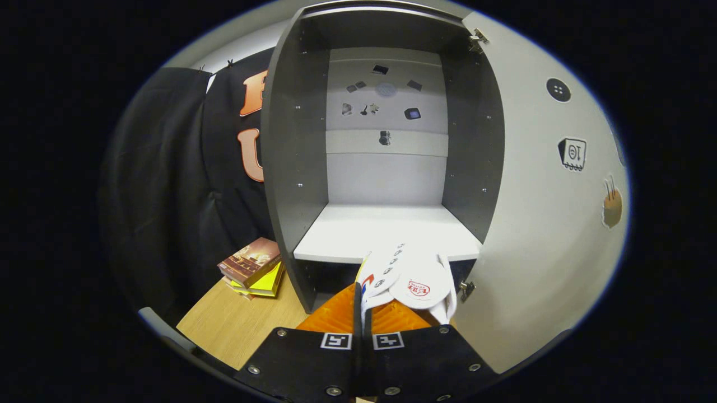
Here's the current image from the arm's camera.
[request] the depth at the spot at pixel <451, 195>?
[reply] Its depth is about 44.3 cm.
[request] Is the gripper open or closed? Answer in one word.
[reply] Closed
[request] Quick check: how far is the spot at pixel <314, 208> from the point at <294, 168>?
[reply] I'd say 14.0 cm.
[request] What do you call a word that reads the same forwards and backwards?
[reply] A palindrome
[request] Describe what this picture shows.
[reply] A gripper with orange fingers holds something white with red markings in front of an open cabinet, with books on a wooden surface to the left.
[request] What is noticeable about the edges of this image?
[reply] The edges are black and curved, as in a fisheye lens view.
